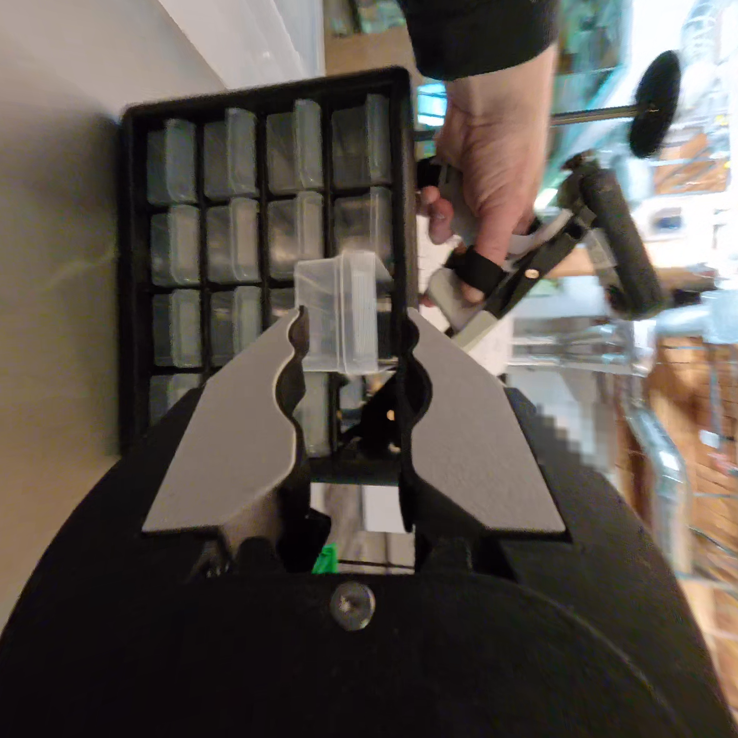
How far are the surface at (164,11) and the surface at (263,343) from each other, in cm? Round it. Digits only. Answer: 40
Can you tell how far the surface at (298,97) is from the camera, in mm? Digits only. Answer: 234
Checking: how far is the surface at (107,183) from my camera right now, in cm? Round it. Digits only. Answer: 25
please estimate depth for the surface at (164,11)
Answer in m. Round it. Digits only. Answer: 0.30
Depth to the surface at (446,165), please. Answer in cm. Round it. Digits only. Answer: 28
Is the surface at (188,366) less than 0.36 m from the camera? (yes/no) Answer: yes
